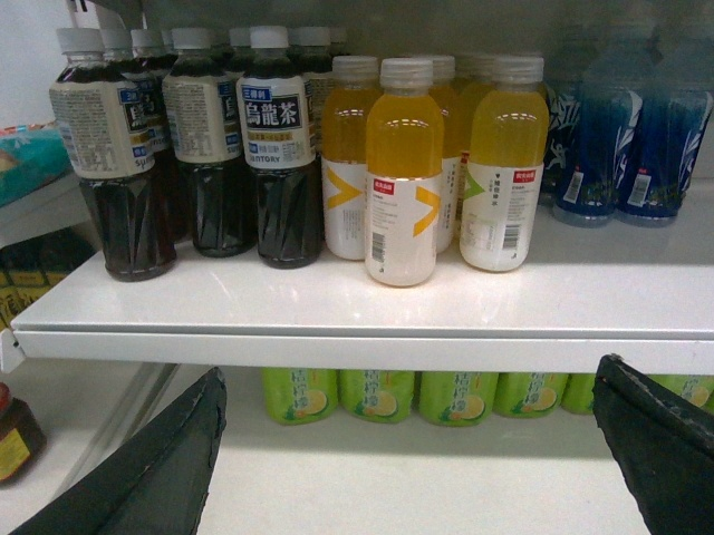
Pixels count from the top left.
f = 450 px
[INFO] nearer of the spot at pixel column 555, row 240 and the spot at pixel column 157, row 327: The spot at pixel column 157, row 327
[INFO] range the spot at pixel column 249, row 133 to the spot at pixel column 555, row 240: 13 inches
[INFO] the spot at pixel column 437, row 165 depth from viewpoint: 14 inches
